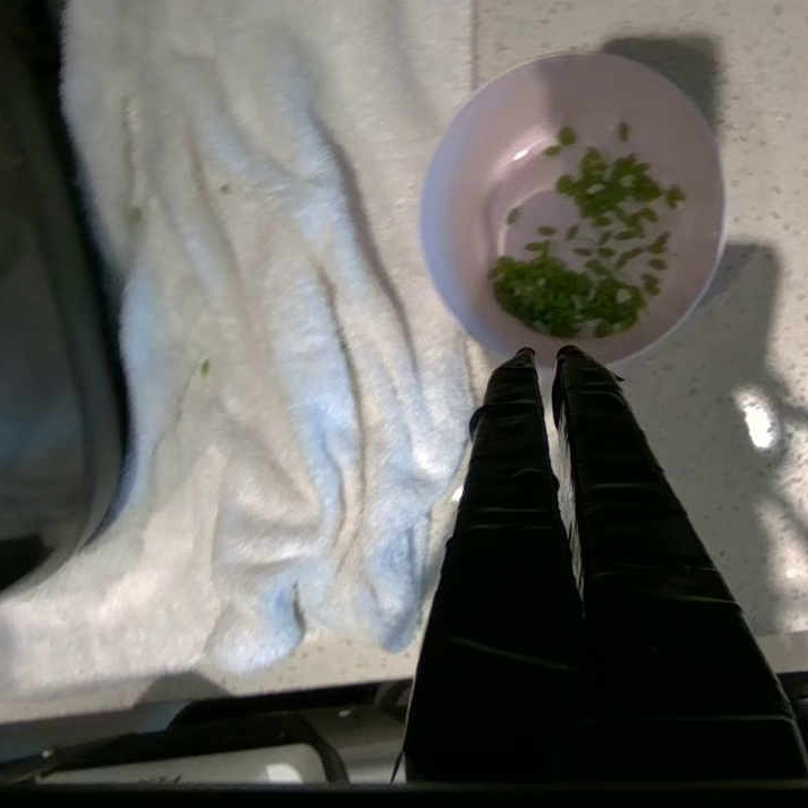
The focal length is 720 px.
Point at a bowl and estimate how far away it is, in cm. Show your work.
Location: (589, 97)
Edges: (421, 208), (725, 208)
Size in the image = 725 - 421 = 304 px
True size ≈ 11.7 cm
Distance = focal length × true size / size in the image = 720 × 11.7 / 304 = 27.7 cm
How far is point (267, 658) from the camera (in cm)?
33.7
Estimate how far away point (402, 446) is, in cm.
31.9
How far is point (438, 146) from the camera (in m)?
0.28
